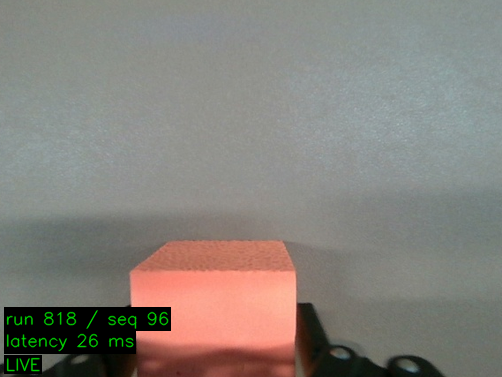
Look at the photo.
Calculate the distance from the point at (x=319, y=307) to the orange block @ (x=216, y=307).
7.9 cm.
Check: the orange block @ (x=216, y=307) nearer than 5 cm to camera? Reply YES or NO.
NO.
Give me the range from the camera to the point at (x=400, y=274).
17.8 cm.
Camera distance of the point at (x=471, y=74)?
17.4 cm.
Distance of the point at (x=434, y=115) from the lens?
17.5 cm.
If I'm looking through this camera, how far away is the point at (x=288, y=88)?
17.6 cm.
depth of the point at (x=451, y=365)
17.9 cm.
